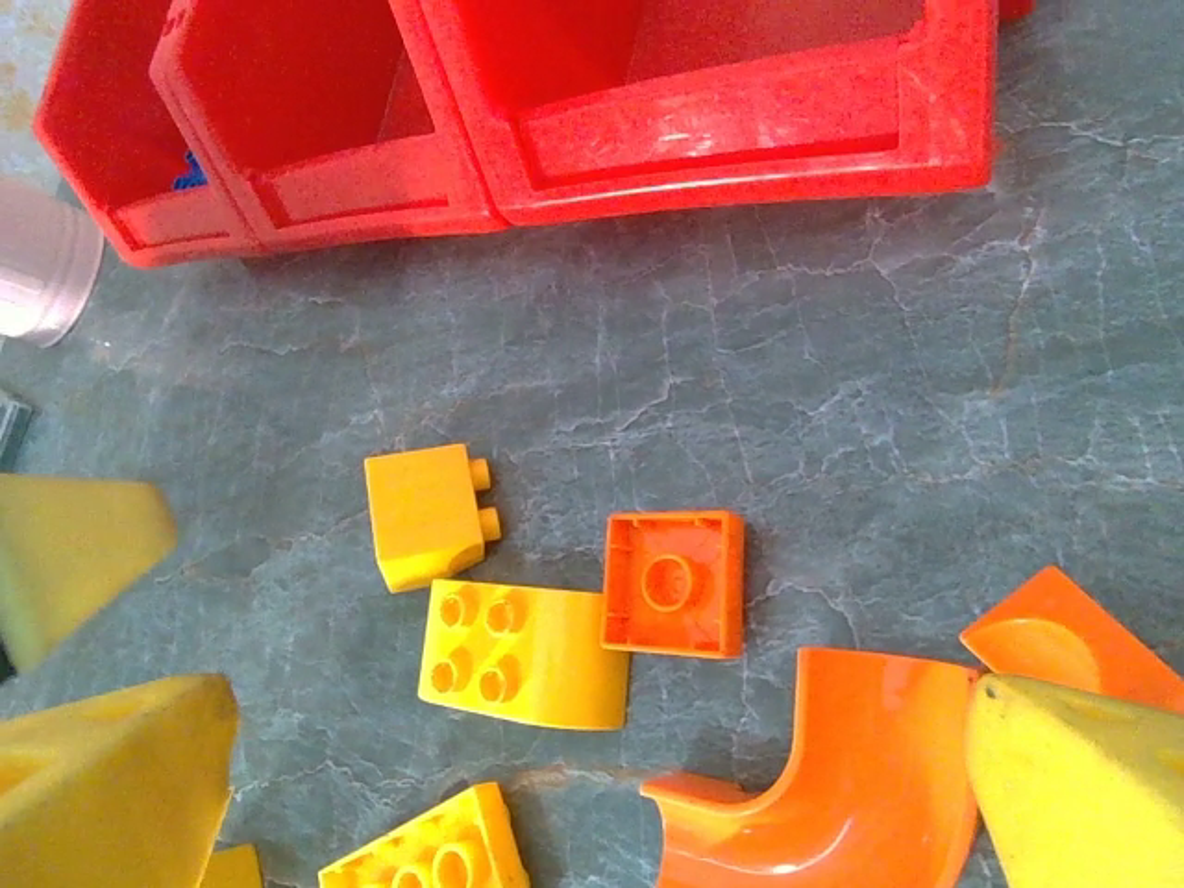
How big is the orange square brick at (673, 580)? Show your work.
Actual size ≈ 3.2 cm
Endpoints: (673, 513), (673, 653)
Size in the image = 653 − 513 = 140 px
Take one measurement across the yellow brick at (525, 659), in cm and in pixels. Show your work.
Actual size ≈ 3.1 cm
Endpoints: (520, 722), (532, 590)
Size in the image = √((532 − 520)² + (722 − 590)²) = 133 px
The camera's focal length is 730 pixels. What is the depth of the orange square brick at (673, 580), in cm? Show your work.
Depth = focal length × actual size / size in the image = 730 × 3.2 / 140 = 16.7 cm
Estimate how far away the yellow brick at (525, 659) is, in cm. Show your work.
Depth = focal length × actual size / size in the image = 730 × 3.1 / 133 = 17.0 cm
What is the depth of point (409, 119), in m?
0.284
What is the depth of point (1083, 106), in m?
0.152
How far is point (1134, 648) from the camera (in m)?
0.109
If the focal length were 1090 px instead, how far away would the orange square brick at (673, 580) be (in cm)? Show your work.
Depth = focal length × actual size / size in the image = 1090 × 3.2 / 140 = 24.9 cm
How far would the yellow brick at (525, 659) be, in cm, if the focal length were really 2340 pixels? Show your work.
Depth = focal length × actual size / size in the image = 2340 × 3.1 / 133 = 54.5 cm
